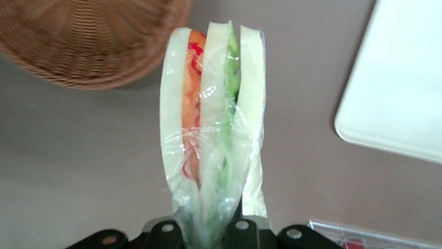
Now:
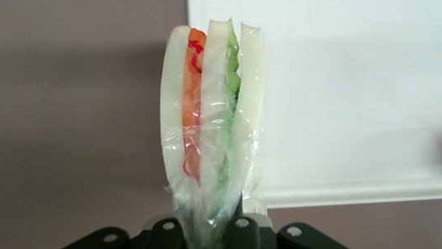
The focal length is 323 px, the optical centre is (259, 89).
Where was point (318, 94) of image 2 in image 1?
[425, 85]
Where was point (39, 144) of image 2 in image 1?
hidden
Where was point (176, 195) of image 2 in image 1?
moved
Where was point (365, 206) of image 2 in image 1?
[426, 163]
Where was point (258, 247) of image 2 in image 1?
on the gripper
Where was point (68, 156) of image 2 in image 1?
hidden
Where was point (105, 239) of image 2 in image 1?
on the gripper
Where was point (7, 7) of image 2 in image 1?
out of view
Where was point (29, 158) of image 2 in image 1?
hidden
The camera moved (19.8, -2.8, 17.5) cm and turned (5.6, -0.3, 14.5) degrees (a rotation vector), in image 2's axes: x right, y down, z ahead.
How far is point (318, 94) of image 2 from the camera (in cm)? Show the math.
Same point in image 1: (425, 85)
Lens distortion: small
With the camera's turn undone = (425, 85) rotated by (-5.6, 0.3, -14.5) degrees = (424, 75)
Shift in x = 424 − 318 = 106 px
Pixels from centre = 424 − 259 = 165 px
Depth = (focal length × move right − pixels from centre × move ahead) / shift = (323 × 19.8 − 165 × 17.5) / 106 = (6395.4 − 2887.5) / 106 = 3507.9 / 106 = 33.1 cm
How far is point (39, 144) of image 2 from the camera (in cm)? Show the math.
Same point in image 1: hidden, so can't triangulate
Estimated depth ≈ 31.2 cm
